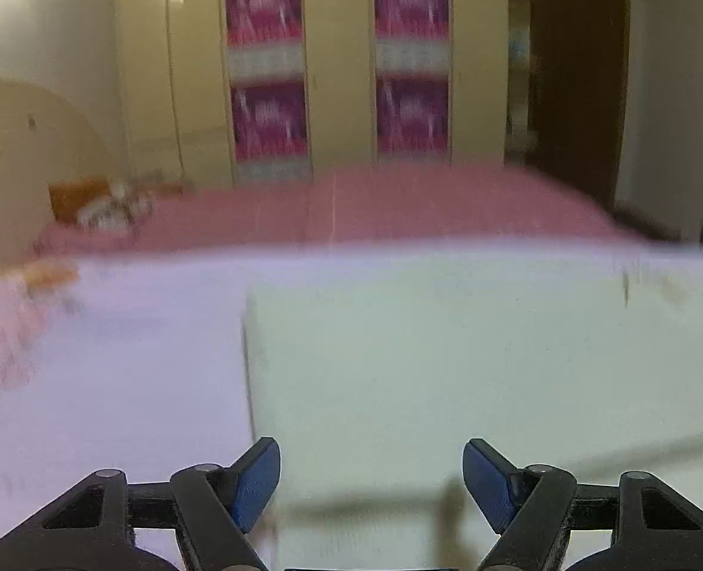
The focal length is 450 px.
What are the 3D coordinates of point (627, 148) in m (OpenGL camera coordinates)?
(2.127, 1.152, -2.965)

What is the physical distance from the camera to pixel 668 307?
279mm

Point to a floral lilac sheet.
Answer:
(72, 375)

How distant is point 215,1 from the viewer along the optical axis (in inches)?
76.94

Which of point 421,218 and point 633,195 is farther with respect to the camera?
point 633,195

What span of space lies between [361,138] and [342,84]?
0.319 m

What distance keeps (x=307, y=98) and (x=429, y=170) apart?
854 millimetres

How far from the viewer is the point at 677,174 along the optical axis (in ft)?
8.201

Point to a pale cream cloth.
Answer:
(492,357)

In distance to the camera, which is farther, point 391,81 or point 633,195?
point 633,195

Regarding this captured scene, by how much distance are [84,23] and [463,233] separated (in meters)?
1.978

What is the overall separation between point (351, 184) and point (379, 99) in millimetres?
916

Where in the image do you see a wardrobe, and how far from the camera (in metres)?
(311, 57), 2.154 metres

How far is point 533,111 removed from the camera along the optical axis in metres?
2.804

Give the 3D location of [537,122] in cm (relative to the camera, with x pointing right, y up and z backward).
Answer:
(127.0, 117.8, -284.3)

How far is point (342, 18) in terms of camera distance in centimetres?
207.1

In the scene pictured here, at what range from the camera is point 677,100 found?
2.351 meters

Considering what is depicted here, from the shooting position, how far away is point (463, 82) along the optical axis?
227.2 centimetres

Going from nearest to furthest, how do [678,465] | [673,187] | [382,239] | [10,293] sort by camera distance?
1. [678,465]
2. [10,293]
3. [382,239]
4. [673,187]

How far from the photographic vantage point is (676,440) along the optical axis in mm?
170

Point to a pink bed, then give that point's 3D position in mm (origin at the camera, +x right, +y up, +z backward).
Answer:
(372, 206), at (63, 244, -1381)
